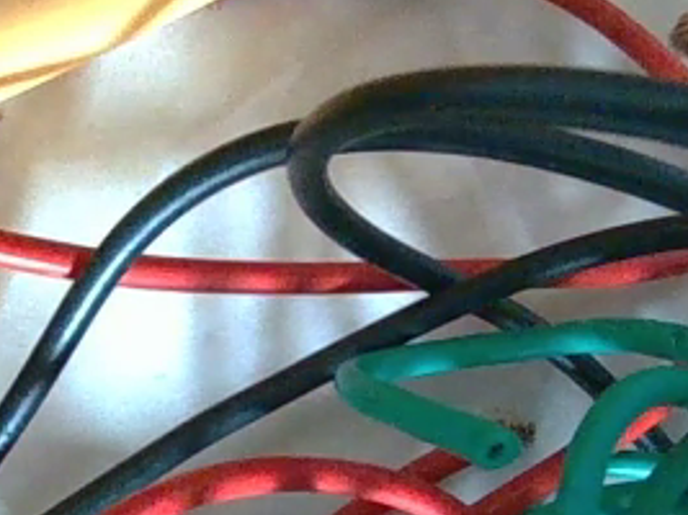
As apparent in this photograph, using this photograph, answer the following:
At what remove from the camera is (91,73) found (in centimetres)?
11.4

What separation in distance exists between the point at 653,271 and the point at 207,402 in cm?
5.0

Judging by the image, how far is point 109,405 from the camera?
10.6 centimetres

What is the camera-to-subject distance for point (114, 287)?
98 mm

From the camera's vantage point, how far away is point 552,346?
0.10 metres

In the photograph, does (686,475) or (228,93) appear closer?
(686,475)

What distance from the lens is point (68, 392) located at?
4.17 inches

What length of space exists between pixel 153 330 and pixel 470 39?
49mm

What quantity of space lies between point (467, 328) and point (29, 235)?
48mm

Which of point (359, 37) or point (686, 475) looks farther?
point (359, 37)

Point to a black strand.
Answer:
[21, 418]

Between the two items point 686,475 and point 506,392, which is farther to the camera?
point 506,392

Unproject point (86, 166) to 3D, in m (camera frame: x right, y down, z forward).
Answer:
(-0.028, -0.010, 0.112)

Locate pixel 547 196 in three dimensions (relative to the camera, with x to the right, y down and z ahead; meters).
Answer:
(0.022, -0.007, 0.115)

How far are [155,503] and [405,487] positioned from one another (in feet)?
0.08

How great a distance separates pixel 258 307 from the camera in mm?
110

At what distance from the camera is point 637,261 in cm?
11.0

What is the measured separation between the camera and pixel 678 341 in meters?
0.09
